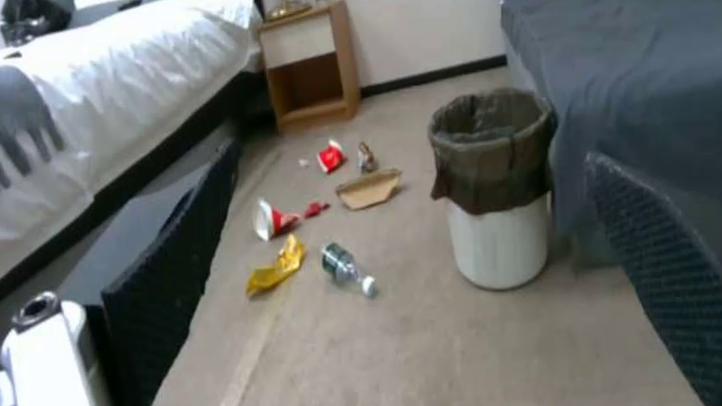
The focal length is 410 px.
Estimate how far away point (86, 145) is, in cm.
103.1
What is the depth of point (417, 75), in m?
2.22
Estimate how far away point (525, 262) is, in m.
0.80
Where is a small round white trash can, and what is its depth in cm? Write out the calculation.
Location: (499, 246)
Opposite edges: (452, 245), (548, 241)
Apparent span = √((548 − 452)² + (245 − 241)²) = 96 px
Actual span ≈ 19.2 cm
Distance from the camera = focal length × actual span / apparent span = 410 × 19.2 / 96 = 82.0 cm
